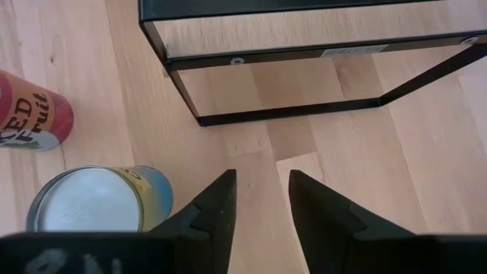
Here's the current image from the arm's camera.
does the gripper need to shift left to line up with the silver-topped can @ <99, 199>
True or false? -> True.
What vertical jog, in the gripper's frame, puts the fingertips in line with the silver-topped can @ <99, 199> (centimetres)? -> Down 3.4 cm.
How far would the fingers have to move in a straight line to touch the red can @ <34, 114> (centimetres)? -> About 20.8 cm.
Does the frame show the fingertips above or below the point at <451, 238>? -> Above.
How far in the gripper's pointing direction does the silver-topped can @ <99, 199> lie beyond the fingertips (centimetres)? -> About 3.3 cm.
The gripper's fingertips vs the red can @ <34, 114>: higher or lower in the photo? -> Lower.
